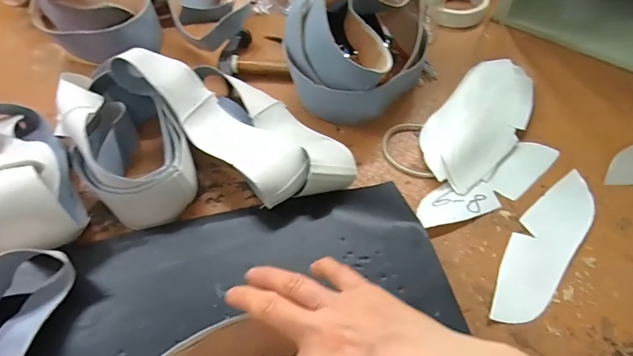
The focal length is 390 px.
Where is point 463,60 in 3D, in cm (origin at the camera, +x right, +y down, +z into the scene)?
(21.4, -17.1, 56.7)

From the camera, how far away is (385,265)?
1.213 ft

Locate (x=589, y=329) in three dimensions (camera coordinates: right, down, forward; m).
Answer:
(0.246, 0.137, 0.351)

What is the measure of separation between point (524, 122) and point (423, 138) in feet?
0.41

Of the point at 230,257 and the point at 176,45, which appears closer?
the point at 230,257

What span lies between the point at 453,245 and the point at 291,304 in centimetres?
22.2

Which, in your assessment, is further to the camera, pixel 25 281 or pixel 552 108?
pixel 552 108

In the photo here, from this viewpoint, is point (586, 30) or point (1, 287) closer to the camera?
point (1, 287)

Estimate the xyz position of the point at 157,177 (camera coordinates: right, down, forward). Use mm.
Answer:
(-156, 0, 382)

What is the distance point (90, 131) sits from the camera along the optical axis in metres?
0.43

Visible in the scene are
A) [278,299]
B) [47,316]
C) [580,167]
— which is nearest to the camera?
[278,299]

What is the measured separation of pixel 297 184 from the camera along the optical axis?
0.39 metres

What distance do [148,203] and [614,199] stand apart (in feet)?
1.62

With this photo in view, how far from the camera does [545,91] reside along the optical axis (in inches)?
20.05

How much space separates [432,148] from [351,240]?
15.7cm

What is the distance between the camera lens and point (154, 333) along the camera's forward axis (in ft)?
1.13

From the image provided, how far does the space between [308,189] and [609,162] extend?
344 mm

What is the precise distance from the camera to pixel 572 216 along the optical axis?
1.357 ft

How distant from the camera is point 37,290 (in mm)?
366

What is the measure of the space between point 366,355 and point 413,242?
18.6cm

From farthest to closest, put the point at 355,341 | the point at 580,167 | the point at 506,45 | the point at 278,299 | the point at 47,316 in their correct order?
the point at 506,45 > the point at 580,167 > the point at 47,316 > the point at 278,299 > the point at 355,341

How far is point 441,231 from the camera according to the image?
1.345ft

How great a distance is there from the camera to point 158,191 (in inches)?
15.22
